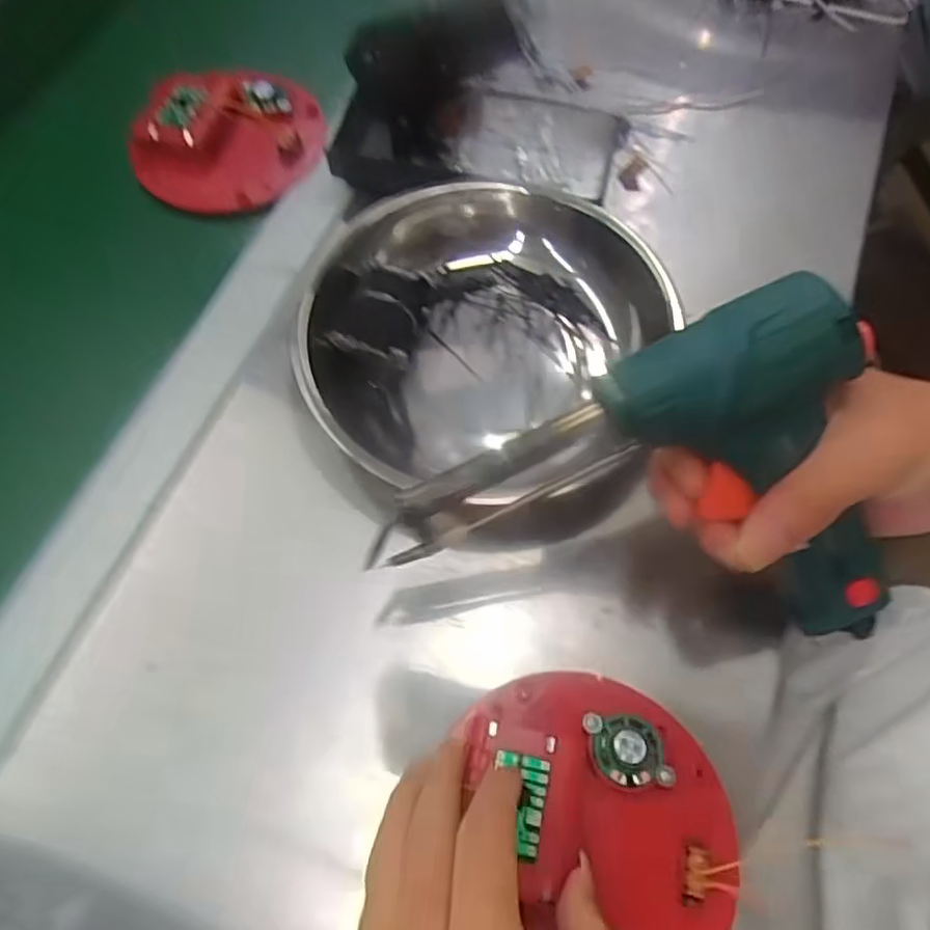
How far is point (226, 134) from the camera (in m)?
0.433
